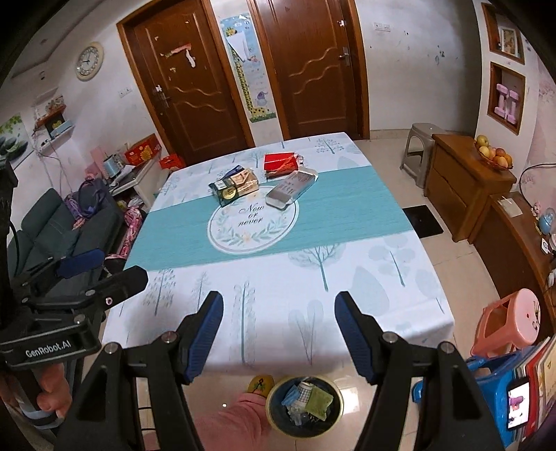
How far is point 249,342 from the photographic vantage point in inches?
10.84

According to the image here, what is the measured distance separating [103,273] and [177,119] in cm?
171.0

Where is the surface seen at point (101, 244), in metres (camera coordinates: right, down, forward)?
(-1.434, 0.046, 1.286)

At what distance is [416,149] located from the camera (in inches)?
59.08

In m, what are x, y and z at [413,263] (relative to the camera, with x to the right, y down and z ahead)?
(0.220, 0.040, 0.295)

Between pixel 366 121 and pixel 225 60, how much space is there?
1.50 m

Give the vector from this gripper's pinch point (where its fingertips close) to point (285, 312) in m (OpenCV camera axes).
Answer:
(0.009, 0.071, 0.167)

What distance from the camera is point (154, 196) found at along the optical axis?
1.81m

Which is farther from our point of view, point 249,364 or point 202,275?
point 202,275

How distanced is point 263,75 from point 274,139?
68.5 cm

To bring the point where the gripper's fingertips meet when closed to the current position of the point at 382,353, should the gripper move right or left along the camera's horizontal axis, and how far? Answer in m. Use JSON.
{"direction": "right", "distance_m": 0.039}

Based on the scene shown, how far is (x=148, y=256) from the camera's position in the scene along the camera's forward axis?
0.45 m

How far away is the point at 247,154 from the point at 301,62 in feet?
5.51

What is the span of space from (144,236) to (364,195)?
1.850 ft

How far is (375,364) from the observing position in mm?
63

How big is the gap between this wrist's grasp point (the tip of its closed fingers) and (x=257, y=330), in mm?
187

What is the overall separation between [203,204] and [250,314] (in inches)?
13.29

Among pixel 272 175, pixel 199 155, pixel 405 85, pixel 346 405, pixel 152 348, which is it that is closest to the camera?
pixel 152 348

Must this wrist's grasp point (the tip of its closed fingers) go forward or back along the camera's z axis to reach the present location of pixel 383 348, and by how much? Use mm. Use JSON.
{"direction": "back", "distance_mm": 61}

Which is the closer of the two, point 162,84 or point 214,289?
point 214,289

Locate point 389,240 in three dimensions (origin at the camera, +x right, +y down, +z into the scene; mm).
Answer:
(193, 3, 335)

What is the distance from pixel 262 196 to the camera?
492mm

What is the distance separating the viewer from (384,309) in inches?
10.33

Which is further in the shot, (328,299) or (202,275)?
(202,275)

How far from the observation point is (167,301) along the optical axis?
13.79 inches

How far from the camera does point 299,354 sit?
25.1cm

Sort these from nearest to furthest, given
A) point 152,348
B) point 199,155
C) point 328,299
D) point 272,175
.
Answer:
point 152,348
point 328,299
point 272,175
point 199,155
